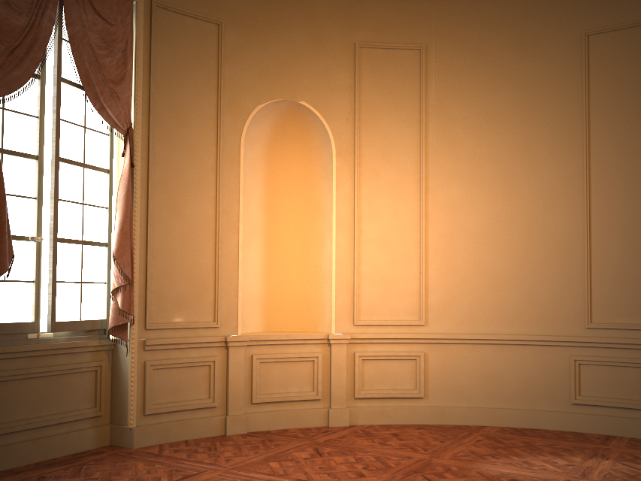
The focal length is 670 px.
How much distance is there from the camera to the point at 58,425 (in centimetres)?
523

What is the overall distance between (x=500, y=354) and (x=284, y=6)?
13.1 feet

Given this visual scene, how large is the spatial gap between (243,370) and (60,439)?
5.33 ft

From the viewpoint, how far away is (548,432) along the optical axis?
6.05 meters

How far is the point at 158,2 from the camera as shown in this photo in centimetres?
586

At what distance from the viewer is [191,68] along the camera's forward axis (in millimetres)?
6057

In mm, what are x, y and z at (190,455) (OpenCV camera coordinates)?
(-1024, 1692, 5237)

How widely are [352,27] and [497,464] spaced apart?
14.3ft

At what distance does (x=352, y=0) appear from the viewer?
6.76m

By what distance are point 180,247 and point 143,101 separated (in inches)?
50.0

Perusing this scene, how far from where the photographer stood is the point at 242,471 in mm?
4743

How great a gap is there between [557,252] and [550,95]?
1.53 metres

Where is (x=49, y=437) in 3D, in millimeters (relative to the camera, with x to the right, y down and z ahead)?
(-2065, 1508, 5120)

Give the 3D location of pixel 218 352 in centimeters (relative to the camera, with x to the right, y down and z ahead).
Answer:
(-92, 102, 603)

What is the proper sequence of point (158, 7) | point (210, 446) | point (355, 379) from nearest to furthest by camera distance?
1. point (210, 446)
2. point (158, 7)
3. point (355, 379)

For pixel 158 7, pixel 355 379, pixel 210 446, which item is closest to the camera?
pixel 210 446

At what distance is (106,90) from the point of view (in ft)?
18.0

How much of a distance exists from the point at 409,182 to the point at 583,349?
2311mm

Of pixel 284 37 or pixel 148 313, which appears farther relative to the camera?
pixel 284 37

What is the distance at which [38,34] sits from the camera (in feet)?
16.3

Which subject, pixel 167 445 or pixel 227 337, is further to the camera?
pixel 227 337

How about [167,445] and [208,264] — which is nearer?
[167,445]

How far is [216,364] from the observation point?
5.98 meters
